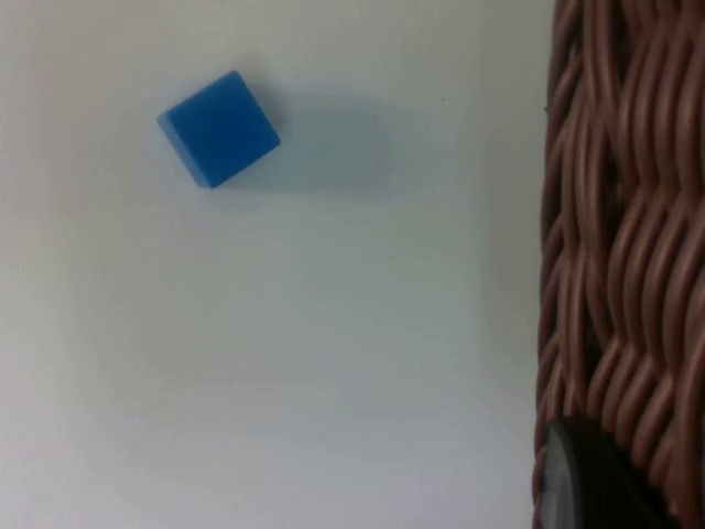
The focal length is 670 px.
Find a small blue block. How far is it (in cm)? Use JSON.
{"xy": [218, 131], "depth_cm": 24.0}
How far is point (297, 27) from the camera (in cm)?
27.2
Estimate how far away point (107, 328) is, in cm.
25.6
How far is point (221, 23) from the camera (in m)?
0.261
